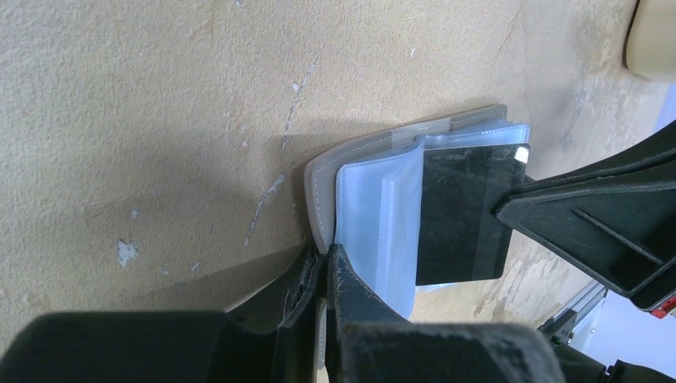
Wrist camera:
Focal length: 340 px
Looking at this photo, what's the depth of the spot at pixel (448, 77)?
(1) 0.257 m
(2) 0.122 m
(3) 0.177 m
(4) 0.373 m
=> 3
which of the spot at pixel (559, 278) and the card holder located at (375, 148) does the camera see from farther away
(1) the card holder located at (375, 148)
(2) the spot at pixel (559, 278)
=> 2
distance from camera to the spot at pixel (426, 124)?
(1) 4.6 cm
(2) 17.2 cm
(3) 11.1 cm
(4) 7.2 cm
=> 2
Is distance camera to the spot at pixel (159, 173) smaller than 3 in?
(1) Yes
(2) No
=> 2
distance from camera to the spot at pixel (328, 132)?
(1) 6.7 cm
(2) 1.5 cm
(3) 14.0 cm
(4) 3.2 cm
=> 3
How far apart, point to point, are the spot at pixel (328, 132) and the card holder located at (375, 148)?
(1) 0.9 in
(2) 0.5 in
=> 1
